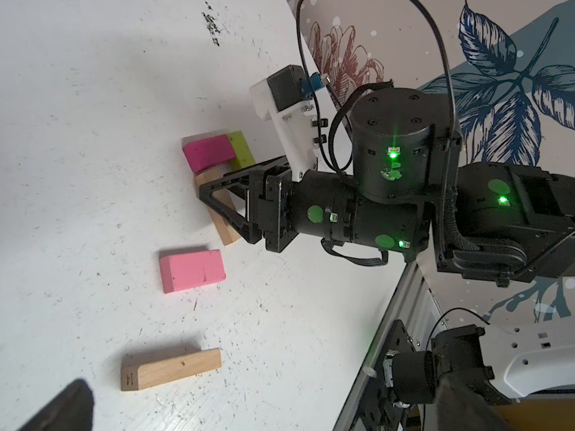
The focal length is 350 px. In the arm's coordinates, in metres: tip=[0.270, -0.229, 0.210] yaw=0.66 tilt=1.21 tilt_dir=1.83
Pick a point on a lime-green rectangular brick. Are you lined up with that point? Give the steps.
Lime-green rectangular brick: at (238, 143)
Spot straight below the gripper: (28, 415)
Error right in the picture ≈ 0.137 m
Error up in the picture ≈ 0.267 m
Picture right, in the arm's axes = (cos(yaw), sin(yaw)) = (cos(0.66), sin(0.66)) = (0.790, 0.613)
Picture up, in the arm's axes = (-sin(yaw), cos(yaw)) = (-0.613, 0.790)
Move = error right · picture right + error up · picture up = 0.137 · (0.790, 0.613) + 0.267 · (-0.613, 0.790) = (-0.055, 0.295) m
New position = tip + move = (0.270, -0.229) + (-0.055, 0.295) = (0.215, 0.066) m
Distance to move = √((-0.055)² + 0.295²) = 0.300 m
Lined up (within 0.02 m)? 0.300 ≥ 0.02, so no
